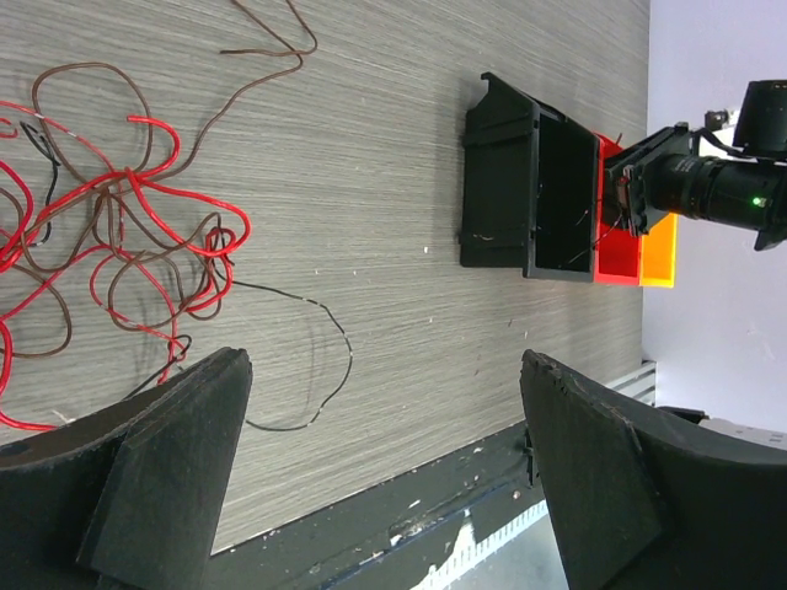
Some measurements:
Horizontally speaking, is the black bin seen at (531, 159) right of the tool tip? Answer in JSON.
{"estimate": true}

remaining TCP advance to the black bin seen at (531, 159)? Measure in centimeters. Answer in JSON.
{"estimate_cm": 24.8}

